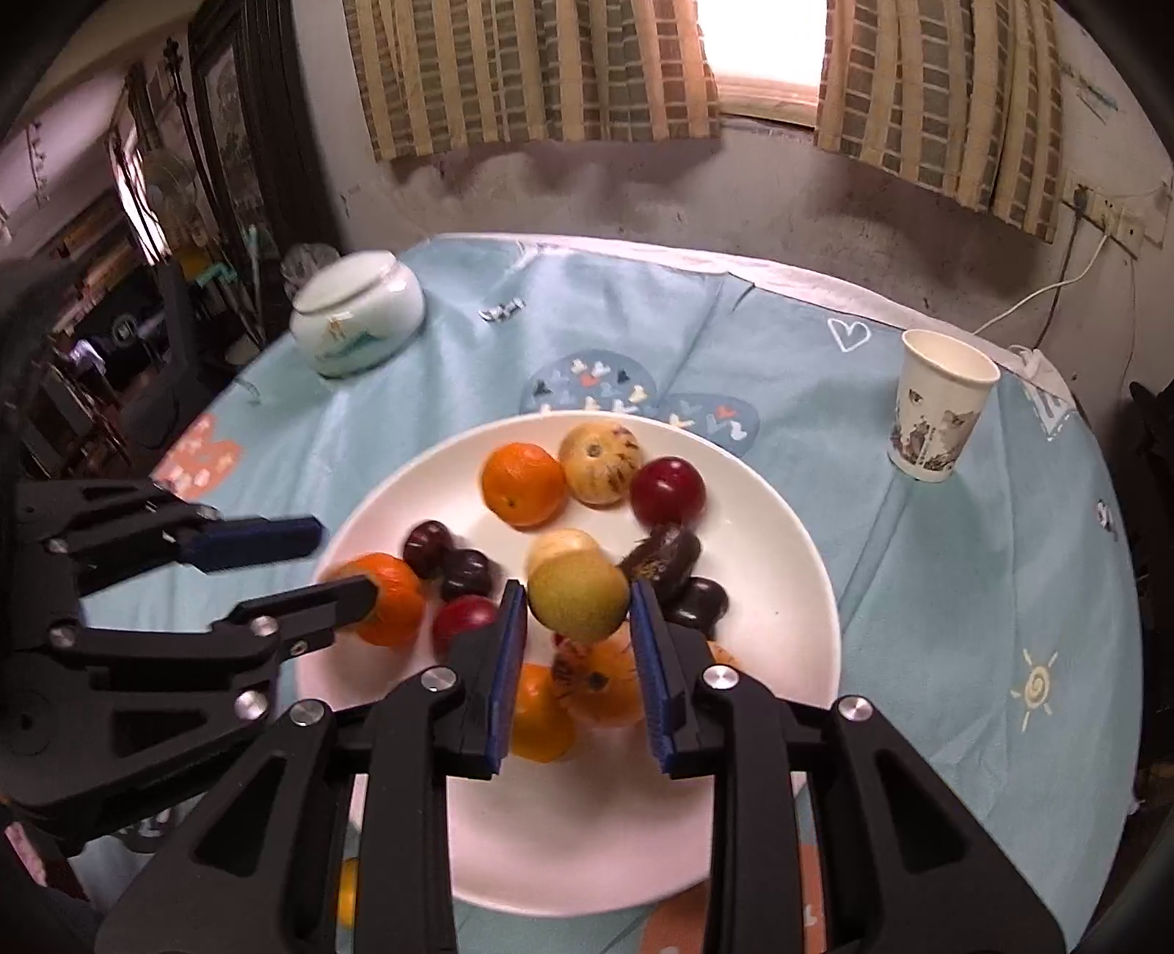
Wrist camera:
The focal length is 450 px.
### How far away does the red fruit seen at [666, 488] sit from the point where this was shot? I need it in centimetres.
21.5 cm

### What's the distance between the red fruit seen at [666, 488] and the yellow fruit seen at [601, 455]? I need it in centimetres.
4.0 cm

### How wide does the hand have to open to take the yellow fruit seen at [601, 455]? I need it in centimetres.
4.1 cm

